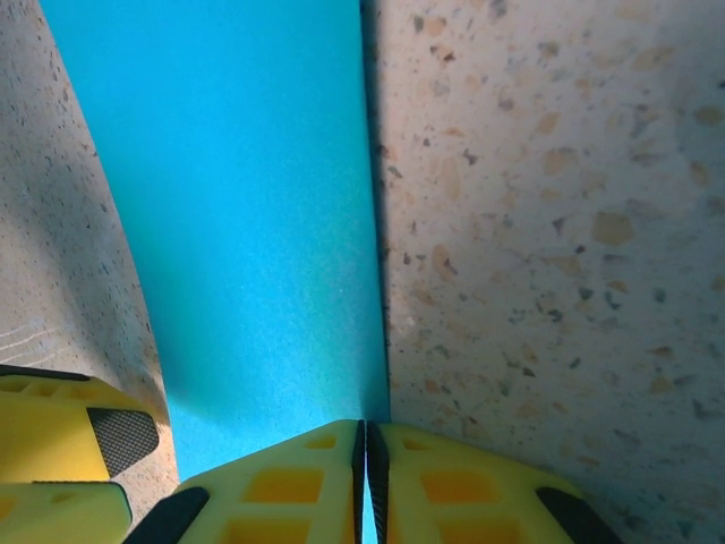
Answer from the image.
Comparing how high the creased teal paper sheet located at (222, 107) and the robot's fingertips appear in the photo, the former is higher.
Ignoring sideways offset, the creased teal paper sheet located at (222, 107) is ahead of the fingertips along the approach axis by 27 millimetres.
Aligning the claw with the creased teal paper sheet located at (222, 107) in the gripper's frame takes 30 millimetres to the left and 63 millimetres up.
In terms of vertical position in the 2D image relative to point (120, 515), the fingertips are further up.
